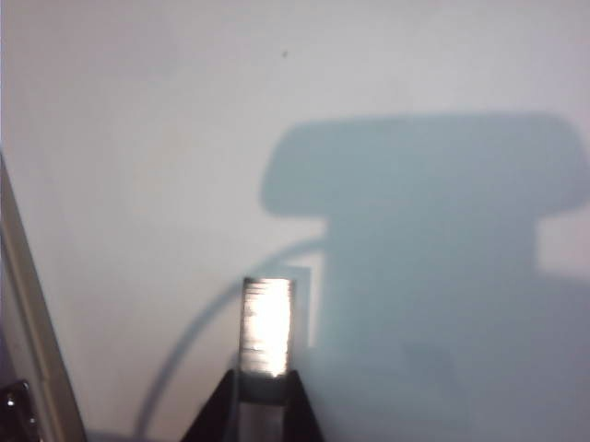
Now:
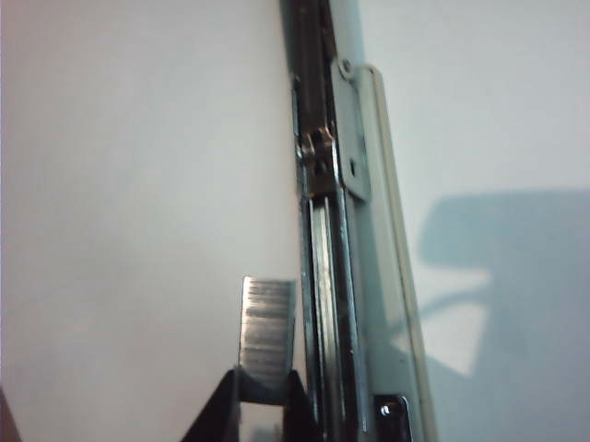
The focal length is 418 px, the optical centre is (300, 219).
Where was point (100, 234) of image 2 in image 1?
out of view
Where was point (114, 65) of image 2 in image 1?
out of view
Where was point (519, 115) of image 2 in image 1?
[91, 64]
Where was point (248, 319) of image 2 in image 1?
moved
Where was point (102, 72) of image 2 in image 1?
out of view
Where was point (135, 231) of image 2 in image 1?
out of view
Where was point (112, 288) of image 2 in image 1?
out of view
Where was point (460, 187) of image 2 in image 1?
[55, 149]
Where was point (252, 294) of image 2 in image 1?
moved
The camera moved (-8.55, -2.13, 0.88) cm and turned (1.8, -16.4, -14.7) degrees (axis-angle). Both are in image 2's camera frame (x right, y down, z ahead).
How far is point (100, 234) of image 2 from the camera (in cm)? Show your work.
In image 1: out of view, so can't triangulate
Depth ≈ 23.8 cm
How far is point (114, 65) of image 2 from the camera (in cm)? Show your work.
In image 1: out of view, so can't triangulate
Depth ≈ 26.7 cm
